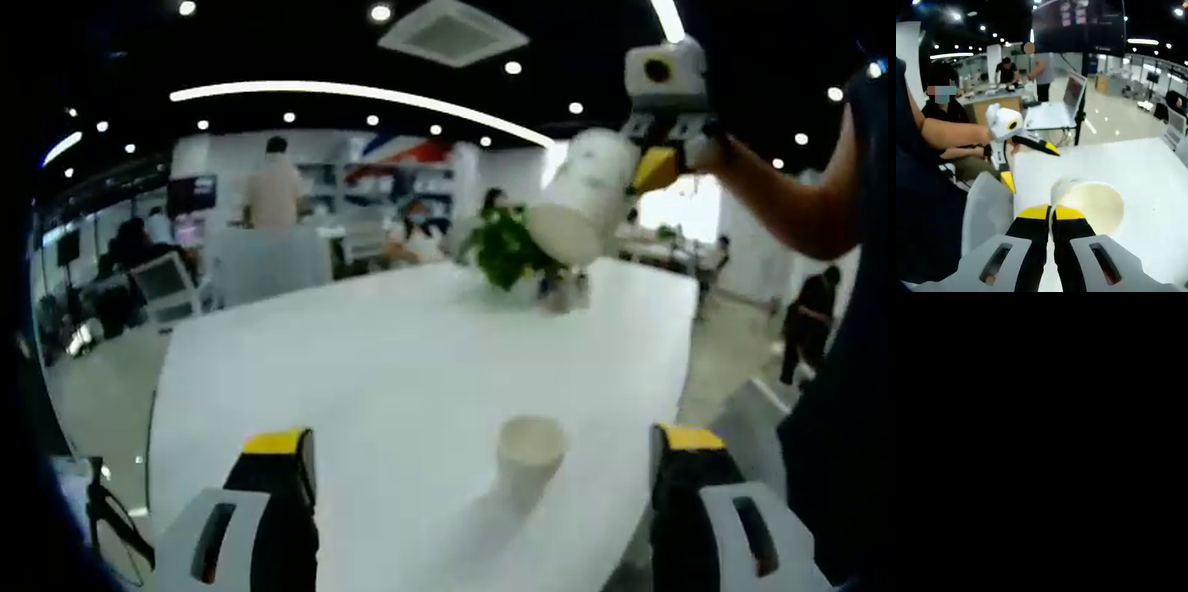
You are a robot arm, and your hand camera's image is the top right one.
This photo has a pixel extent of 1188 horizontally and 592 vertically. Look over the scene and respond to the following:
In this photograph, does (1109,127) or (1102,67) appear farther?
(1102,67)

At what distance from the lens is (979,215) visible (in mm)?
327

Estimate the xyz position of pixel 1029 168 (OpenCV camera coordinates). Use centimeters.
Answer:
(-5.8, 10.7, 61.7)

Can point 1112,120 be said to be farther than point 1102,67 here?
No

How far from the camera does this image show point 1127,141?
29.97 inches

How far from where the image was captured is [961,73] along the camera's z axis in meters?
5.194

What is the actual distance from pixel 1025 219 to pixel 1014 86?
2.113 meters

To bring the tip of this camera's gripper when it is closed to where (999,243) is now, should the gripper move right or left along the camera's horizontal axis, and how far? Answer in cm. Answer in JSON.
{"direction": "left", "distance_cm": 4.3}

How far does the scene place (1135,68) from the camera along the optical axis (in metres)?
3.472

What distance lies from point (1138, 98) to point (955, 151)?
19.518ft

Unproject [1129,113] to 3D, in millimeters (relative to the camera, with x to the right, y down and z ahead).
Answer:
(2584, -972, 3123)

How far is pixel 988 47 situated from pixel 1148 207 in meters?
7.232

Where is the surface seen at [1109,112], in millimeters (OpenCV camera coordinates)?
(1881, -956, 3163)

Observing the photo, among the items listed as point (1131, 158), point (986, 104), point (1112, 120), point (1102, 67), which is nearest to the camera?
point (1131, 158)

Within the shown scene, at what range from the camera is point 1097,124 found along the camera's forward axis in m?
2.637

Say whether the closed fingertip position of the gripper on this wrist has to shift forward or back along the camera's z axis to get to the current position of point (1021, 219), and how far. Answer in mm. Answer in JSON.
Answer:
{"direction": "back", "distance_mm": 44}

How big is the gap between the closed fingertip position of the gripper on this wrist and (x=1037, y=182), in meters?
0.439

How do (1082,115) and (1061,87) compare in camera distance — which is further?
(1061,87)

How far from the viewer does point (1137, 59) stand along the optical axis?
3216 millimetres

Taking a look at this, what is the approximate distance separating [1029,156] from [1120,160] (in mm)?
513

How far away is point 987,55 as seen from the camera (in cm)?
477.1

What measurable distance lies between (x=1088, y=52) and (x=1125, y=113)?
355.5 cm

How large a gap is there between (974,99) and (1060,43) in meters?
1.767

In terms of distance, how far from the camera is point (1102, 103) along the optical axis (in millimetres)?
3662

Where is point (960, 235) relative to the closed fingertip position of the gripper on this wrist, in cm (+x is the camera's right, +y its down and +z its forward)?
(-24.3, 18.0, 10.7)

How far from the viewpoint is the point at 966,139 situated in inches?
13.38

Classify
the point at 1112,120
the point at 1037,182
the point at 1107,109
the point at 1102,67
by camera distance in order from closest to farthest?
the point at 1037,182 → the point at 1112,120 → the point at 1107,109 → the point at 1102,67
